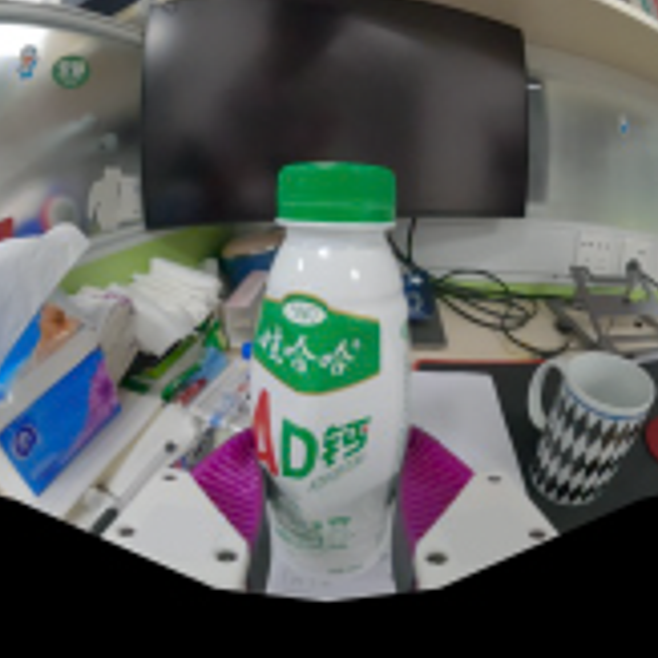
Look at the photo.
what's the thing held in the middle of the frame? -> a plastic drink bottle
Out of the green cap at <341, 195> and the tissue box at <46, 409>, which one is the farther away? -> the tissue box
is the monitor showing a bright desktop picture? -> No, the monitor's screen is dark.
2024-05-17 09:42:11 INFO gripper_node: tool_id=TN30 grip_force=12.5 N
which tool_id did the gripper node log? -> The logged tool_id is TN30.
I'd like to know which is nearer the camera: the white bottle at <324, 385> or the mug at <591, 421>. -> the white bottle
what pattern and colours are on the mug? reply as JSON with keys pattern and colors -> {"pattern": "diamonds", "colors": ["black", "white"]}
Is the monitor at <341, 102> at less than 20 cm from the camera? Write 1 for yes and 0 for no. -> 0
